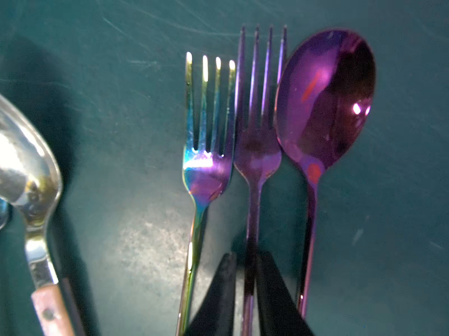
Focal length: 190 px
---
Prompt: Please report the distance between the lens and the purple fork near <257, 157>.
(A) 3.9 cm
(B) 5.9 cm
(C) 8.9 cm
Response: C

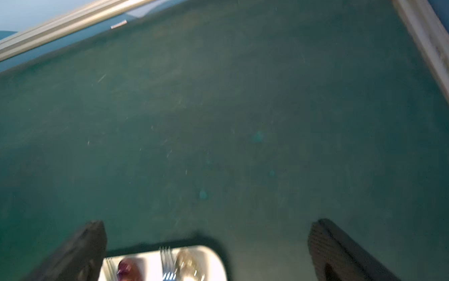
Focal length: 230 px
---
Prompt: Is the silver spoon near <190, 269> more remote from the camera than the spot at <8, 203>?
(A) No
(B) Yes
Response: A

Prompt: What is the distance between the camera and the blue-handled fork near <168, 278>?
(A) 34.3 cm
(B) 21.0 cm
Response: A

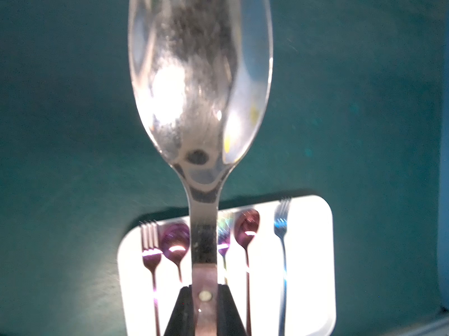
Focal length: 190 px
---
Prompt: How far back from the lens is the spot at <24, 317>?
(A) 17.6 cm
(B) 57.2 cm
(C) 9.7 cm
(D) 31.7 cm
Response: A

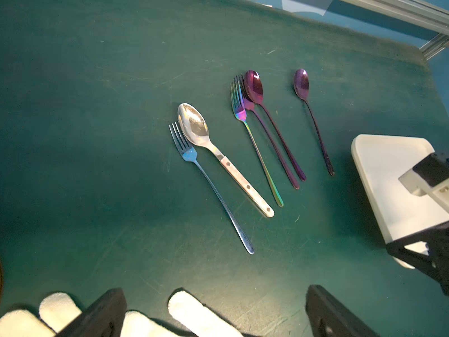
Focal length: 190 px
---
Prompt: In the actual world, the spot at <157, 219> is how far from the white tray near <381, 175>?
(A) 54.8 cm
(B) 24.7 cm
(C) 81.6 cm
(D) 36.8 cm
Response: D

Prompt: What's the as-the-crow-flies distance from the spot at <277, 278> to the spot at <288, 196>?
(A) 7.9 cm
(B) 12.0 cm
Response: B

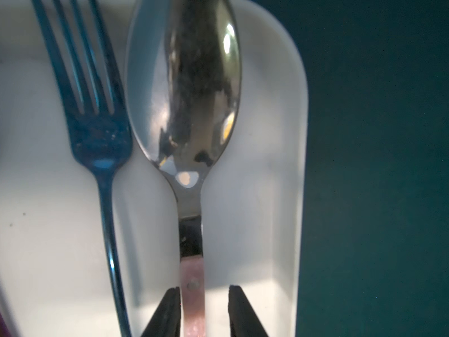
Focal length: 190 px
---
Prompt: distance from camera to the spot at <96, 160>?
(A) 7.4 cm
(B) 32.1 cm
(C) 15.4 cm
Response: A

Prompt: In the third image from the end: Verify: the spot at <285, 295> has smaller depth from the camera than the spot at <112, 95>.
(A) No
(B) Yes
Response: A

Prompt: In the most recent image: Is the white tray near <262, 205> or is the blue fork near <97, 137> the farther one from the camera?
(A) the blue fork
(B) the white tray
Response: B

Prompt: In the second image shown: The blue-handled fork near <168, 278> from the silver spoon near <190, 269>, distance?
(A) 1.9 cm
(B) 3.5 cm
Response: B

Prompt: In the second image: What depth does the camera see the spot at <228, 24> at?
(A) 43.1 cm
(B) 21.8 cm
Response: A

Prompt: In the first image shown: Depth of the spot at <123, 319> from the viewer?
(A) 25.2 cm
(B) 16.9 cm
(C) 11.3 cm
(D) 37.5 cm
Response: C

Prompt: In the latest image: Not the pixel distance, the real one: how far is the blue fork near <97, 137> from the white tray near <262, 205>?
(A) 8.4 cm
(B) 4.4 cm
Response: A

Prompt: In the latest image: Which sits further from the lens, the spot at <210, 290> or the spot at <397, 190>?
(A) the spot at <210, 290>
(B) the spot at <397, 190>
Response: B

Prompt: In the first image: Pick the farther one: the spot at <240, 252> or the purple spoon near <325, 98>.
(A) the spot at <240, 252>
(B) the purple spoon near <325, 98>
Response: A

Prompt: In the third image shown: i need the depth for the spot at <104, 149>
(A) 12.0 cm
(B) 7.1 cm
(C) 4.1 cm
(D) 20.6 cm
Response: D

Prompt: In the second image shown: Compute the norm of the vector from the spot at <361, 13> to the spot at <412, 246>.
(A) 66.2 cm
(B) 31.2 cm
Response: B

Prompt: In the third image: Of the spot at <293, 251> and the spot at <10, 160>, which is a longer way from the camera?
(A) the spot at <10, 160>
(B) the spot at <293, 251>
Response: B

